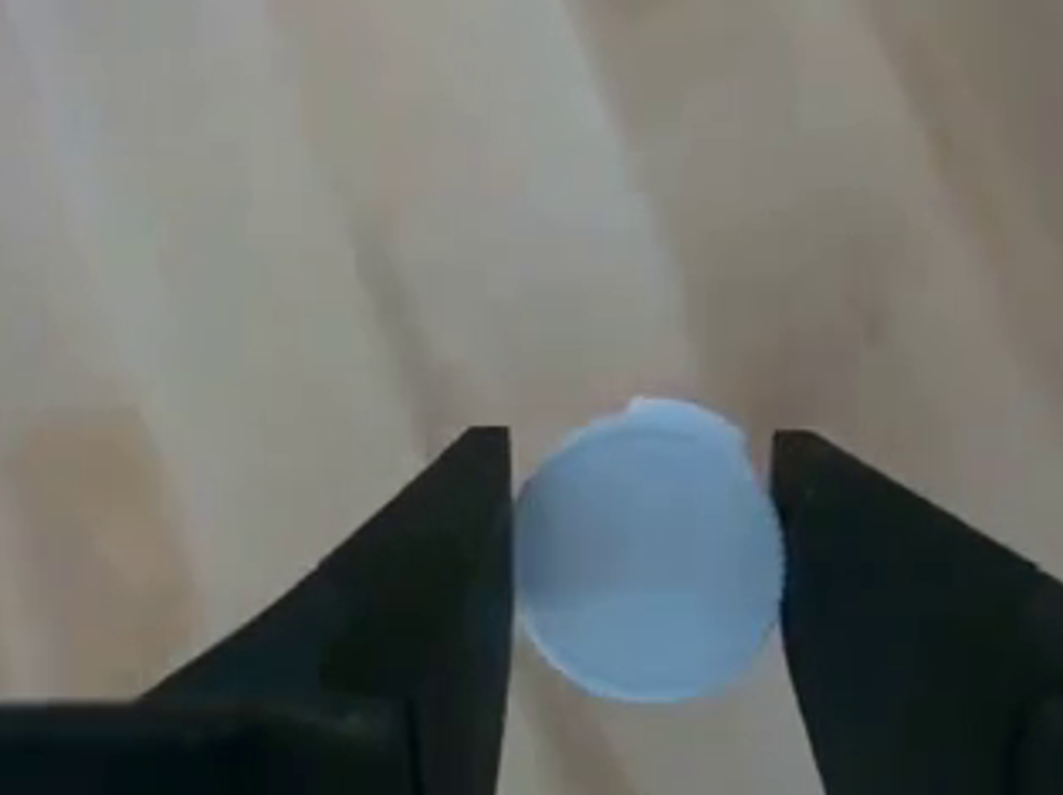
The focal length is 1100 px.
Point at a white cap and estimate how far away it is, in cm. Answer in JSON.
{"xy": [644, 515], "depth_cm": 10.5}
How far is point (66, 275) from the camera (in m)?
0.181
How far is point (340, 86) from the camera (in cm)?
17.9
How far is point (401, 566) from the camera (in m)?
0.075
